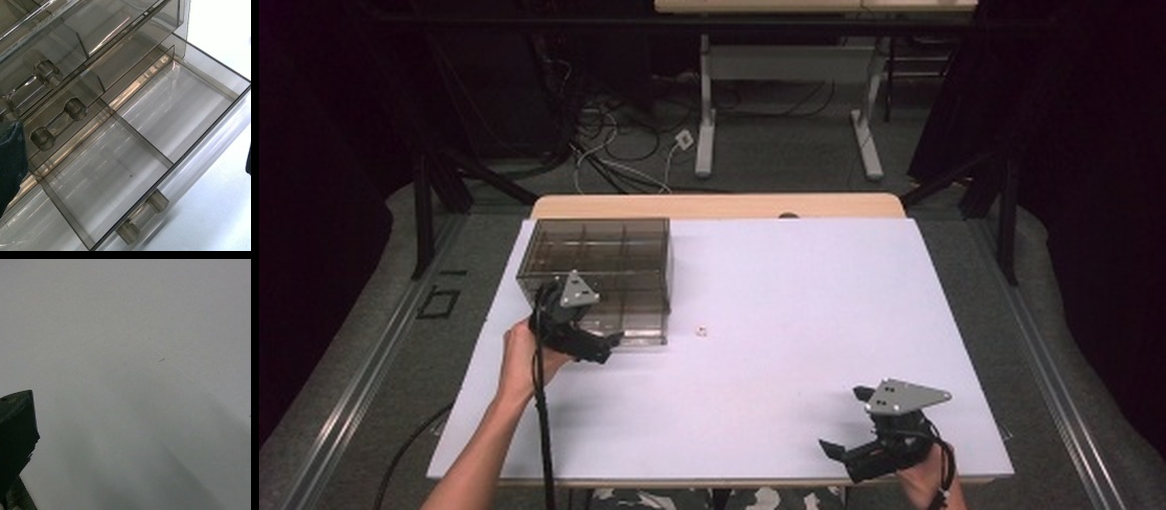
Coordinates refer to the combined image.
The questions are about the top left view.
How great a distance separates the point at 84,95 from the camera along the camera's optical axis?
0.455ft

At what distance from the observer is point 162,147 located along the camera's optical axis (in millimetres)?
168

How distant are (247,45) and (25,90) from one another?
18.3 cm

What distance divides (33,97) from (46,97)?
0.019 m

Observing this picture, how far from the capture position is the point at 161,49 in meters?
0.168

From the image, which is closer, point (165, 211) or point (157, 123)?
point (165, 211)

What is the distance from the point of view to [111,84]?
0.152 meters

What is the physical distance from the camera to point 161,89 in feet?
0.617

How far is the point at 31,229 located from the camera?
158 mm

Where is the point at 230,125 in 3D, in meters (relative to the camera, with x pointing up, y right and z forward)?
(0.000, 0.077, 0.168)

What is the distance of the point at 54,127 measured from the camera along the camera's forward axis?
0.128 meters

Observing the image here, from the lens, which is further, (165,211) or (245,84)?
(245,84)

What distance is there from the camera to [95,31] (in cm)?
11.4

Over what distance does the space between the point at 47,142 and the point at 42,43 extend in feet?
0.172

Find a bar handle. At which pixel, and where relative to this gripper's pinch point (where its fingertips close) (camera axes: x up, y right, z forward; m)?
(141, 215), offset (-0.054, 0.003, 0.028)

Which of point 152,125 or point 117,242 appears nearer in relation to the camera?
point 117,242

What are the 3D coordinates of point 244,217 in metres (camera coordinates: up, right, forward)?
(-0.057, 0.074, 0.142)
